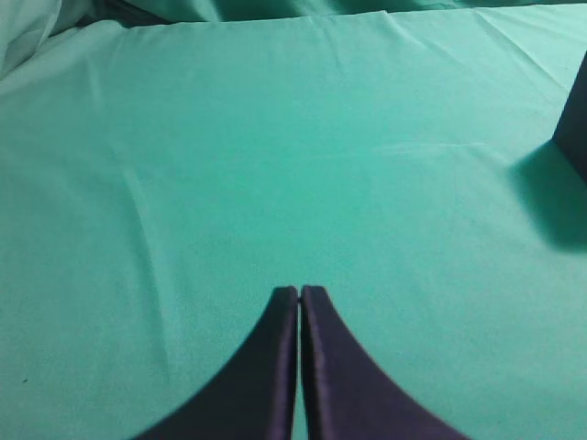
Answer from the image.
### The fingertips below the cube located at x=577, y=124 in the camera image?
Yes

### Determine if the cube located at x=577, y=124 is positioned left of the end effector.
No

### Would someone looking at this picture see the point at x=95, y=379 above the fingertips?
No

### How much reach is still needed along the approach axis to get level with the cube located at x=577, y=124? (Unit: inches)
9.8 inches

